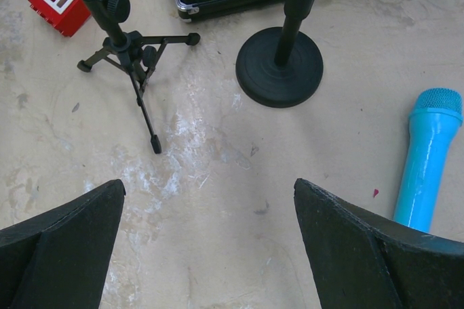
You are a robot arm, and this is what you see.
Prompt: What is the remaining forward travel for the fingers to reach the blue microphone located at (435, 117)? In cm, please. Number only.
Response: 15.5

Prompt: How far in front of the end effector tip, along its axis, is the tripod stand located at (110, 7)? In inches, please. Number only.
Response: 6.1

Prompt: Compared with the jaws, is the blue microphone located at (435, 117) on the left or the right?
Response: right

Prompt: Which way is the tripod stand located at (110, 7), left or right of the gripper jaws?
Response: left

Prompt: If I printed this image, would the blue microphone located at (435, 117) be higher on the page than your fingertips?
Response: yes

